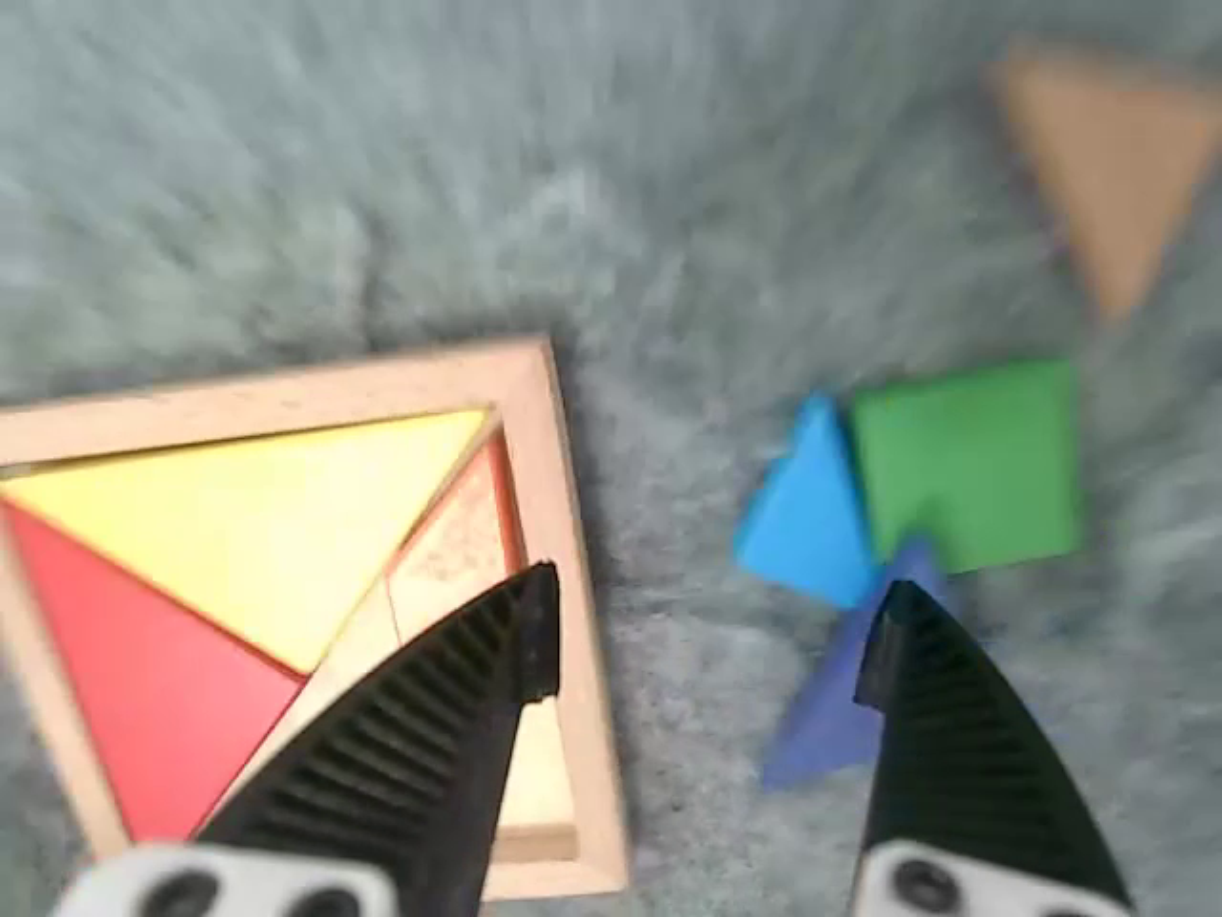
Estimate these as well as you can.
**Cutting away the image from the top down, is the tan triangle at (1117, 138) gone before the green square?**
Yes

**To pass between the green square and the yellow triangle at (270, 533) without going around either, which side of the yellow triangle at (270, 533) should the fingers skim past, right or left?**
Right

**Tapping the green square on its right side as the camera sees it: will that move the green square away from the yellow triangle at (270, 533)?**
No

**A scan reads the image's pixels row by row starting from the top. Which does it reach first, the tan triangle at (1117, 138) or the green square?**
The tan triangle

